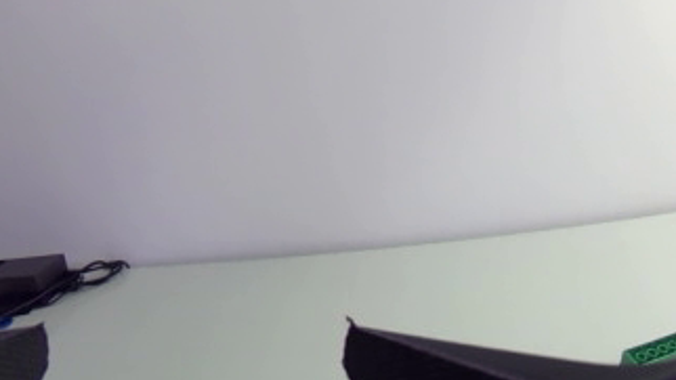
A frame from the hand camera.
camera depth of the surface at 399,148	78.3 cm
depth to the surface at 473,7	73.0 cm
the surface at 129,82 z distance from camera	74.1 cm
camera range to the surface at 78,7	70.3 cm
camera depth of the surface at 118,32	71.9 cm
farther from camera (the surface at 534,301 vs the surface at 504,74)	The surface at 504,74
